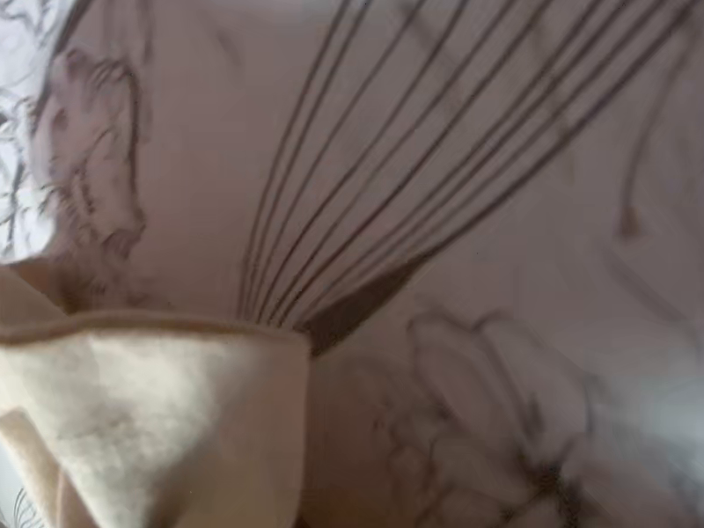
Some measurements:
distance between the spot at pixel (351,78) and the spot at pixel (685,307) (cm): 5
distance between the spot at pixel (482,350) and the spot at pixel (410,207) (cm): 2
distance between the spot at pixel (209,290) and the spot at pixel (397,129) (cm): 6
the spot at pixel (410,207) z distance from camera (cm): 9
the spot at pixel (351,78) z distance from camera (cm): 9
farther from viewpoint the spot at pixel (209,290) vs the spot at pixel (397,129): spot at pixel (209,290)
